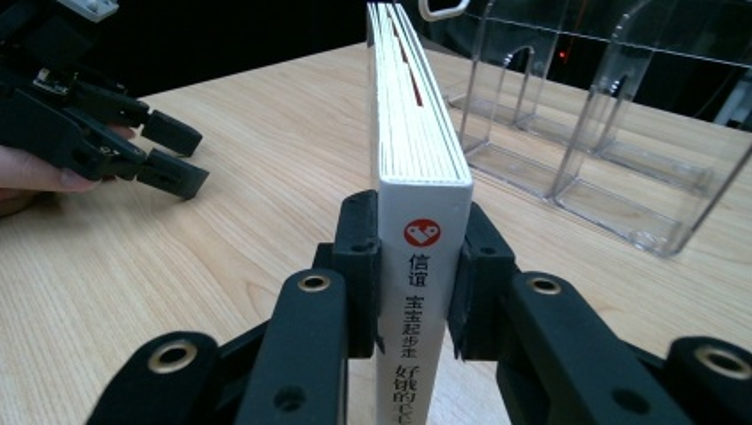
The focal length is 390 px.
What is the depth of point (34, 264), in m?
0.221
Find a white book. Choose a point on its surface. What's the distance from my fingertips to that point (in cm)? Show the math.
Where the fingertips would meet: pixel (405, 234), depth ≈ 11.2 cm
White book: pixel (421, 172), depth ≈ 7.2 cm
Forward = object depth − fingertip depth = 7.2 − 11.2 = -4.0 cm
Right of the fingertips ≈ 0.0 cm
Down from the fingertips ≈ -1.4 cm
Distance = √(forward² + right² + down²) = √((-4.0)² + 0.0² + (-1.4)²) = 4.2 cm
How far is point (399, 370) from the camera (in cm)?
9.7
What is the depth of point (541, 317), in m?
0.063
